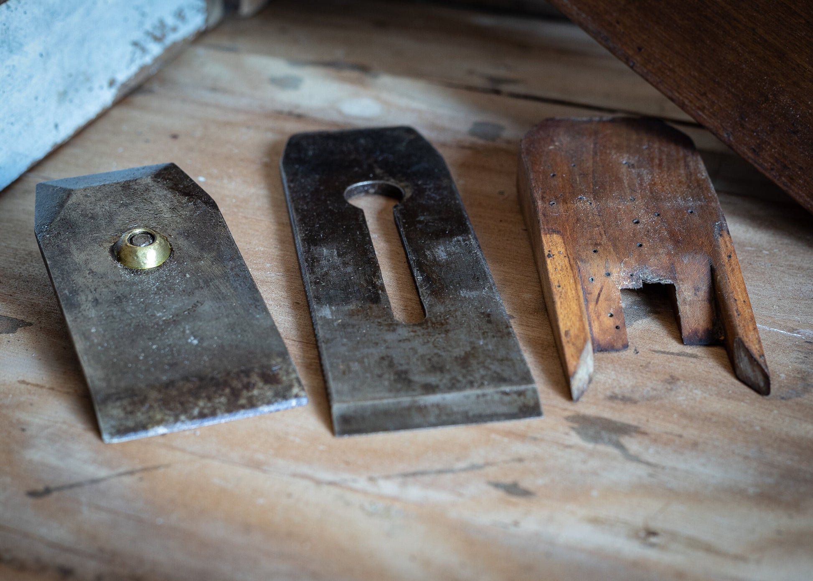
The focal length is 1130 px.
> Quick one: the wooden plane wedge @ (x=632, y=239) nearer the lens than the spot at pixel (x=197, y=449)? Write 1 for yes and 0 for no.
0
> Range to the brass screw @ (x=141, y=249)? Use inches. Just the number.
12.6
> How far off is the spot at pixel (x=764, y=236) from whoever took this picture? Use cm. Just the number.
37.1
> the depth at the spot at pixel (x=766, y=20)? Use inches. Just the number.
13.8
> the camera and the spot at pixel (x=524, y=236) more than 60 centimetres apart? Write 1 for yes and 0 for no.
0
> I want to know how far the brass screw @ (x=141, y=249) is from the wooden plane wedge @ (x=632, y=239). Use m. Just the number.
0.144
